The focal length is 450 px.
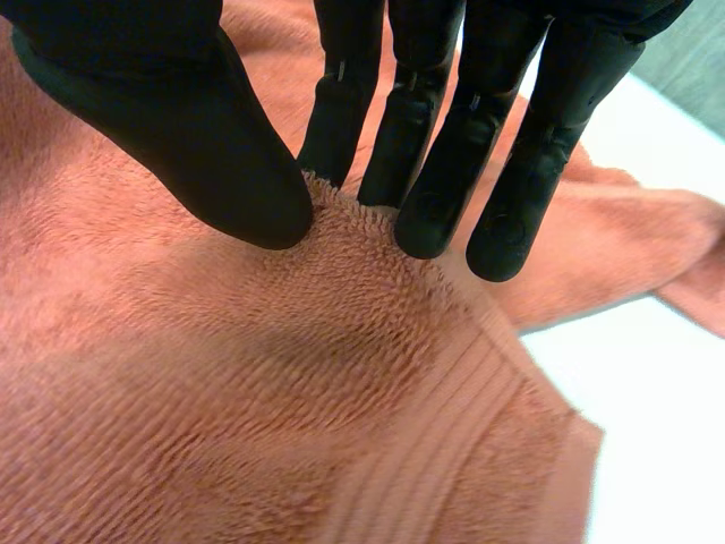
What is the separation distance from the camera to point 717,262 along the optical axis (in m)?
0.245

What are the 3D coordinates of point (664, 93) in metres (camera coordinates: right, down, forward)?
(0.370, -0.211, 0.534)

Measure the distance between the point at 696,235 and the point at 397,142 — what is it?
197mm

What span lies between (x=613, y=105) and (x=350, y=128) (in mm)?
403

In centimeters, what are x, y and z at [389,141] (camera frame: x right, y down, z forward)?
(1.0, -4.0, 13.9)

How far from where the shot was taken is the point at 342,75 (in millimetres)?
140

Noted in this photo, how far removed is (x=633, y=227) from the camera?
23.8cm

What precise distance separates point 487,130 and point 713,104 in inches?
21.46

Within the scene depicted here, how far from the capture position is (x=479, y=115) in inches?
4.85

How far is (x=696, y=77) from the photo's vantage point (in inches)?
19.95

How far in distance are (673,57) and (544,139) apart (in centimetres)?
55.8

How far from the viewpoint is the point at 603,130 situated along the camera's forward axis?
380mm

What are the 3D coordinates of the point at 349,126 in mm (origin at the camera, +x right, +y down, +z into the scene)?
(-3, -46, 144)

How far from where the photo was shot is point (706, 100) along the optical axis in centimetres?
50.4

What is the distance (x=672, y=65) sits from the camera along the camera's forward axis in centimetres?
52.1

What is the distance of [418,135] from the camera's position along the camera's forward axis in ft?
0.454
